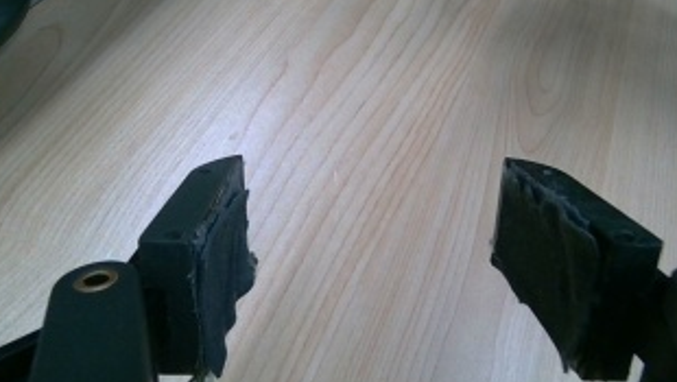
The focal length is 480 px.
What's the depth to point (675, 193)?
26.7 centimetres
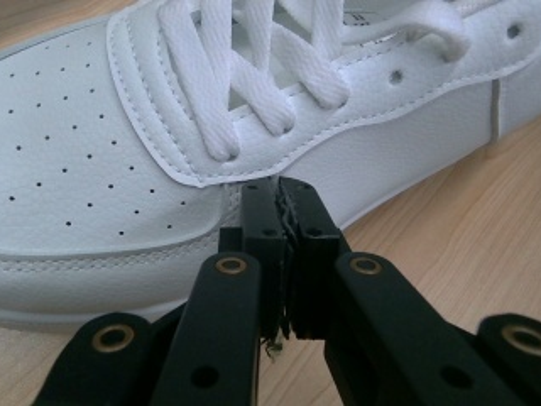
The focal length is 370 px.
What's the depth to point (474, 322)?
18.4 centimetres
